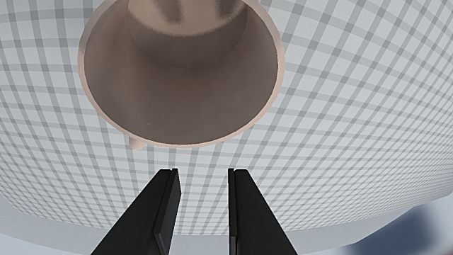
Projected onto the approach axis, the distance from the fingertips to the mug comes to 91mm.
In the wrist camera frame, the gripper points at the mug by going up.
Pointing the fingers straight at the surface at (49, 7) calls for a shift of 117mm to the left and 92mm up.
